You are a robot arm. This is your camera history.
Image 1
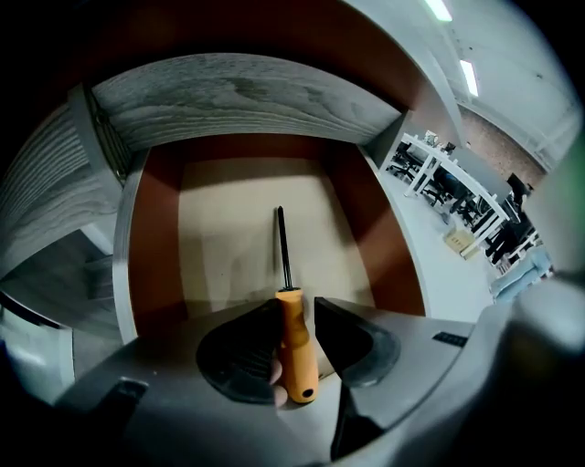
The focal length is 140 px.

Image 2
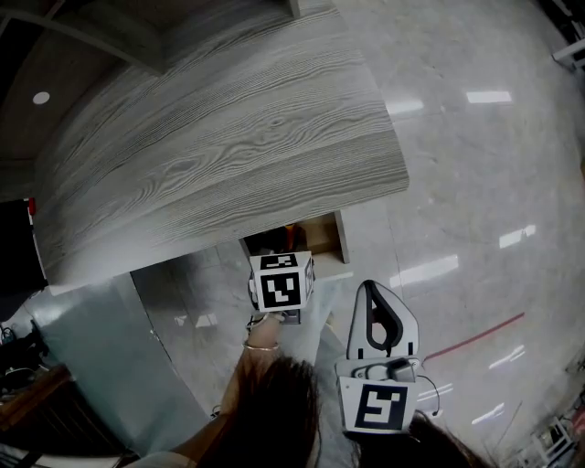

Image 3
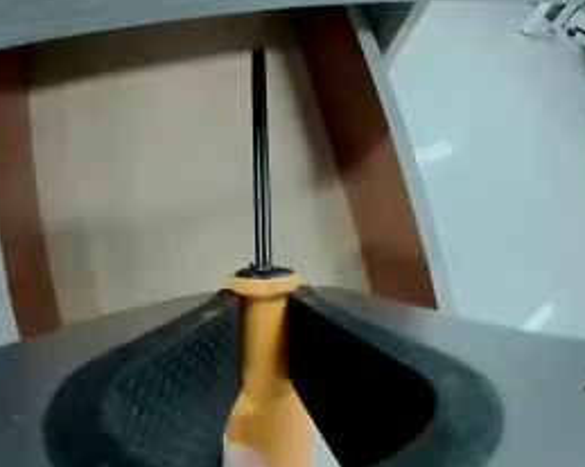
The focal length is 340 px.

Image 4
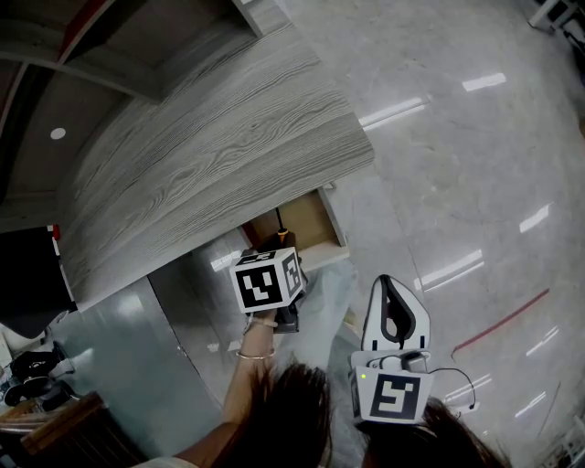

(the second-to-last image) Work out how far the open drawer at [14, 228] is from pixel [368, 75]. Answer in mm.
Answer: 176
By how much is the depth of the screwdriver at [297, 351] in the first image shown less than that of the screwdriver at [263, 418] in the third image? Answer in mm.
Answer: 38
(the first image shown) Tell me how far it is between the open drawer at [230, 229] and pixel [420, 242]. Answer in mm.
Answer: 1572
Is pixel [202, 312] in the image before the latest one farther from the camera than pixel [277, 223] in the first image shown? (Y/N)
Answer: N
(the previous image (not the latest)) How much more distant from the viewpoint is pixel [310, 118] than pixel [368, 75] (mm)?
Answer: 48
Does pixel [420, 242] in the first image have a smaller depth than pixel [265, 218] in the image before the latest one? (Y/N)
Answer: N
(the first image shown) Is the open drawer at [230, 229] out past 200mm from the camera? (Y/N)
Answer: N
